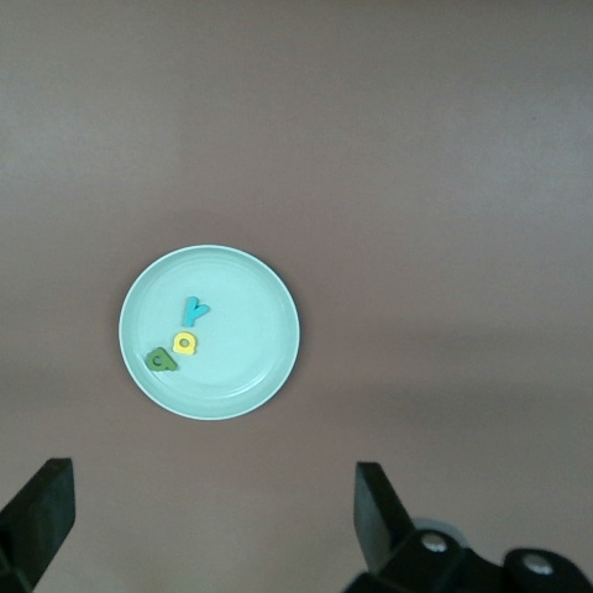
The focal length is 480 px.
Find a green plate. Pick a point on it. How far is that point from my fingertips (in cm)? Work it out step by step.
Where the fingertips would meet: pixel (218, 472), depth ~ 16.4 cm
Green plate: pixel (247, 334), depth ~ 54.5 cm
Ahead = object depth - fingertip depth = 54.5 - 16.4 = 38.1 cm
Right of the fingertips ~ 0.8 cm
Down from the fingertips ~ -1.9 cm
Total distance = sqrt(ahead**2 + right**2 + down**2) = sqrt(38.1**2 + 0.8**2 + (-1.9)**2) = 38.2 cm
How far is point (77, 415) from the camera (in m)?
0.573
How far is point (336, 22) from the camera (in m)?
0.491
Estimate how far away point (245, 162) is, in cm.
51.6
